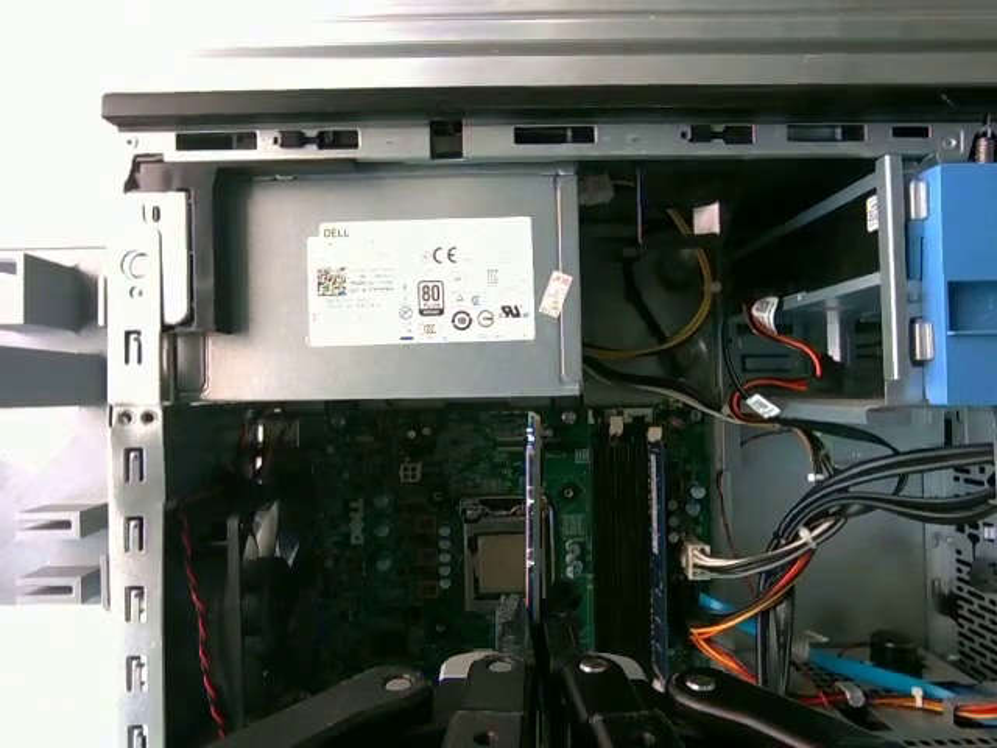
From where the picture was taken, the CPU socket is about 34.8 centimetres away.
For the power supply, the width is 8.0 centimetres.
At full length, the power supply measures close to 11.9 centimetres.
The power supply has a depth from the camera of 21.3 centimetres.
